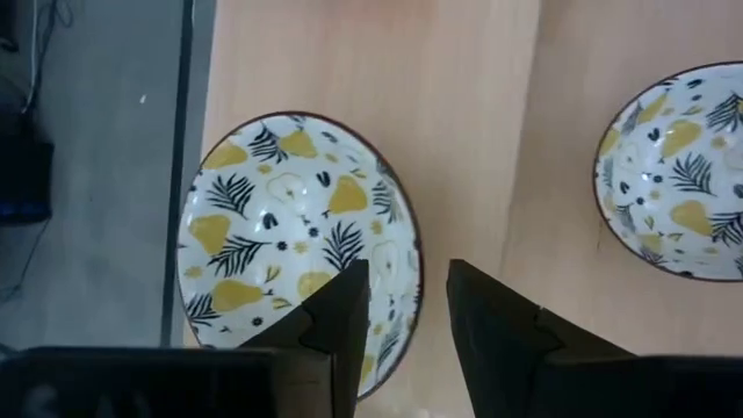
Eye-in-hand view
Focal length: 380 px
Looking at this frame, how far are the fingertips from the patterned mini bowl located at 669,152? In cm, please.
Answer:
Around 24.3 centimetres, I'd say.
